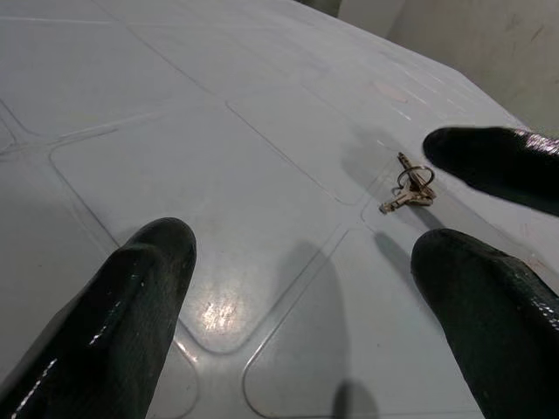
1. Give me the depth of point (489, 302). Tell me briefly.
Around 7.1 cm.
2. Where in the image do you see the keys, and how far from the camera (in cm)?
(410, 191), 22.8 cm
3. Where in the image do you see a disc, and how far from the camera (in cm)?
No disc in view, so I can't say.
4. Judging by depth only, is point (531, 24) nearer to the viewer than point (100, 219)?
nope
